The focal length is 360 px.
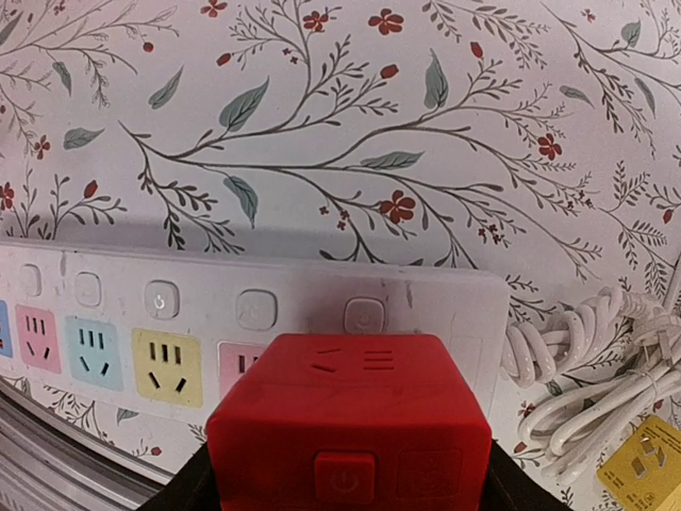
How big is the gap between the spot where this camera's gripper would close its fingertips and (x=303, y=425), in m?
0.04

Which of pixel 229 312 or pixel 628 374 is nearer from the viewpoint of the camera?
pixel 229 312

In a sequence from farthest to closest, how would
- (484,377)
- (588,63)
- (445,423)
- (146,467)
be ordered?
(146,467) → (588,63) → (484,377) → (445,423)

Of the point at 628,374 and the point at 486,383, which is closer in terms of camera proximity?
the point at 486,383

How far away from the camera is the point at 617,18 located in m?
0.15

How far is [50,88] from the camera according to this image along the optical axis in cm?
16.0

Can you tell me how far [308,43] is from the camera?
15.8cm

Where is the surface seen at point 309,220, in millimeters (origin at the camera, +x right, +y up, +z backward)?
(-15, 15, -165)

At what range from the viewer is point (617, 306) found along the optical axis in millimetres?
165

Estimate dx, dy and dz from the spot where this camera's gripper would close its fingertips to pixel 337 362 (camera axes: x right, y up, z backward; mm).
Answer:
(-2, 23, -3)

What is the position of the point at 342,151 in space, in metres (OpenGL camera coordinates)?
(0.000, 0.047, -0.163)

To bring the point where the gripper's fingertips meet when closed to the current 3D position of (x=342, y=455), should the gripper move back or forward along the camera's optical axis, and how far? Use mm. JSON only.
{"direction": "back", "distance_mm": 30}

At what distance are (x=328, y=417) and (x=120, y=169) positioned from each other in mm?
168

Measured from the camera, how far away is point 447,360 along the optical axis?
0.317ft

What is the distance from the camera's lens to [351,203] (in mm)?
164

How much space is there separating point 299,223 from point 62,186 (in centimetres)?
14.4

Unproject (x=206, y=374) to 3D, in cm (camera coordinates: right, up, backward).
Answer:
(-5.7, -5.1, -14.0)

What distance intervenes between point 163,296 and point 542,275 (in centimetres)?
17.9

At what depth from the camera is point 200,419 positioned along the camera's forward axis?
14.2cm

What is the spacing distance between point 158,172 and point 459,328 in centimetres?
15.7

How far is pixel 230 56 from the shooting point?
15.9 cm

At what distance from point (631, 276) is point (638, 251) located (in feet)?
0.05

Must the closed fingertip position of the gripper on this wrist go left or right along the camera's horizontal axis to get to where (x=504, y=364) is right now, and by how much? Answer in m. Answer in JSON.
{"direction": "right", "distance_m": 0.074}

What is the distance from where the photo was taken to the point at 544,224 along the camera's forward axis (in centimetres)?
16.4

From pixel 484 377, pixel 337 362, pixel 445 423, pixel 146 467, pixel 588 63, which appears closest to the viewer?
pixel 445 423

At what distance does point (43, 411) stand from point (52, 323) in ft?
0.34
